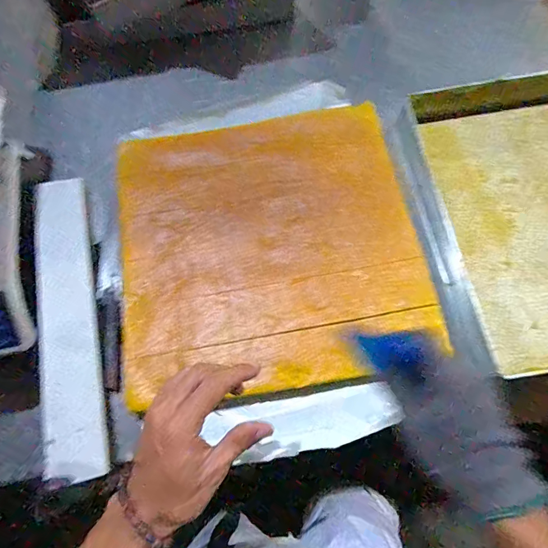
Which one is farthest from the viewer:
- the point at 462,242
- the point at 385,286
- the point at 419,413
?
the point at 462,242

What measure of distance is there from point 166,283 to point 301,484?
327mm

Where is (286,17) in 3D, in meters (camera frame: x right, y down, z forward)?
(0.024, -0.495, 0.766)

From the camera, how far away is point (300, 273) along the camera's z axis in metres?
0.577

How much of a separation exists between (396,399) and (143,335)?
1.151 ft

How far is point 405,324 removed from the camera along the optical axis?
536mm

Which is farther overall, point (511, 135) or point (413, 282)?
point (511, 135)

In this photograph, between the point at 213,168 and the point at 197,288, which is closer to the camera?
the point at 197,288

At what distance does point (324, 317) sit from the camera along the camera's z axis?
55.0cm

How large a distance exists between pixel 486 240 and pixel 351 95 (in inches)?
14.23

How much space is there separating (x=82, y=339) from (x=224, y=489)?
28.0 cm

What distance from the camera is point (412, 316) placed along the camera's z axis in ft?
1.767

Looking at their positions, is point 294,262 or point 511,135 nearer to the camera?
point 294,262

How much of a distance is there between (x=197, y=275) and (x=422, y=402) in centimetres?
35.1

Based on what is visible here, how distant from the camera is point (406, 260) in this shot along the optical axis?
0.569 metres

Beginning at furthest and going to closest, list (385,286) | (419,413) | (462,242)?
(462,242), (385,286), (419,413)

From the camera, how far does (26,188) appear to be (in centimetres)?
61.9

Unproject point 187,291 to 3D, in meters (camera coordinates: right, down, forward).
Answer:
(-0.124, 0.025, 0.572)

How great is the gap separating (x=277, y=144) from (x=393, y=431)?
18.44 inches

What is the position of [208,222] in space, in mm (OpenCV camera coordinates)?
(-101, -79, 609)

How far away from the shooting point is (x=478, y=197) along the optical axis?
0.638 m

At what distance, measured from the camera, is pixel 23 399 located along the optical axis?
1.908 ft

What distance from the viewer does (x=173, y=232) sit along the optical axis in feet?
1.962
